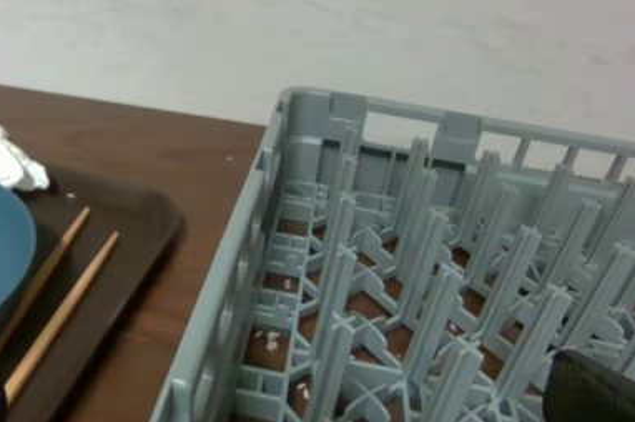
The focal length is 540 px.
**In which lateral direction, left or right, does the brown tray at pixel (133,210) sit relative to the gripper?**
Left

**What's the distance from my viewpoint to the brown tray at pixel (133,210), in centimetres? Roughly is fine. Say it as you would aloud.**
Forty-four centimetres

